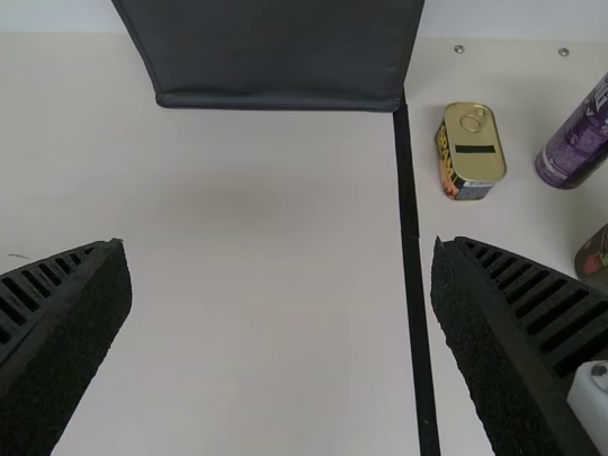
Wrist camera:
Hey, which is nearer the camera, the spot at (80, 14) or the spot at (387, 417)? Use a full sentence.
Of the spot at (80, 14) and the spot at (387, 417), the one in front from the camera's view is the spot at (387, 417).

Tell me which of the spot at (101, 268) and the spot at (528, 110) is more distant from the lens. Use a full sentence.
Between the spot at (101, 268) and the spot at (528, 110), the one lying at greater depth is the spot at (528, 110).

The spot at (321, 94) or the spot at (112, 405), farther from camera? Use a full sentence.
Seen from the camera, of the spot at (321, 94) and the spot at (112, 405) the further one is the spot at (321, 94).

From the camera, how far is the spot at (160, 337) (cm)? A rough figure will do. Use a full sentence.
The distance between the lens and the spot at (160, 337) is 43cm.

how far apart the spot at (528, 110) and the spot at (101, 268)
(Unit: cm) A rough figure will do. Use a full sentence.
A string stretched from the spot at (528, 110) to the spot at (101, 268) would measure 57cm.

